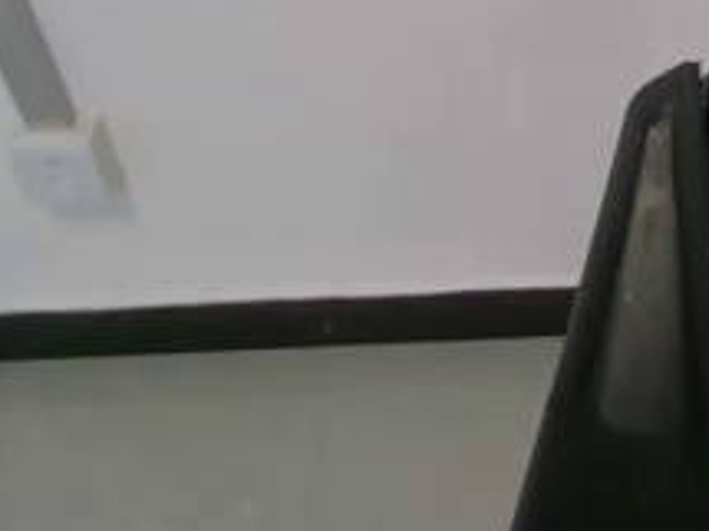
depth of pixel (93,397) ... 96 centimeters.
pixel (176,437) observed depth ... 93 centimeters.
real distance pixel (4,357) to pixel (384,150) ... 39 centimeters.
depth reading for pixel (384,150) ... 80 centimeters.
